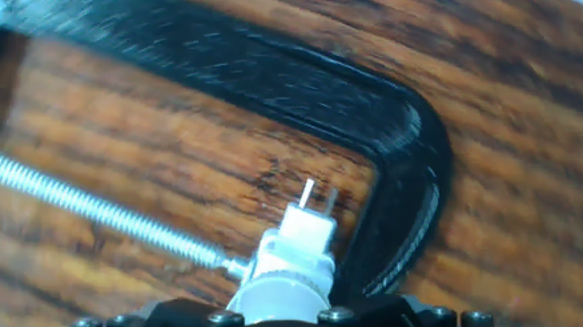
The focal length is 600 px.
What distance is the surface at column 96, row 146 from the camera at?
13.6 inches.

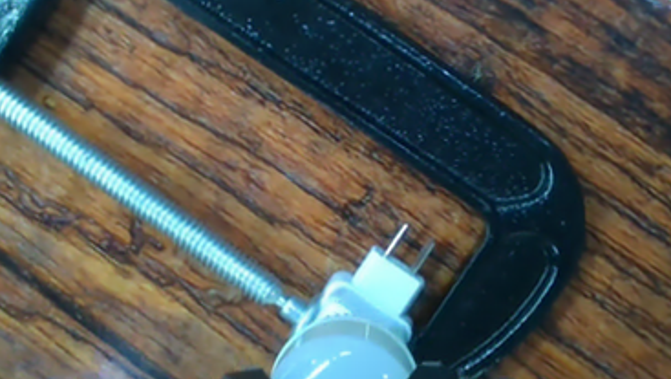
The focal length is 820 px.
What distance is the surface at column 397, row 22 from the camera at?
14.5 inches.

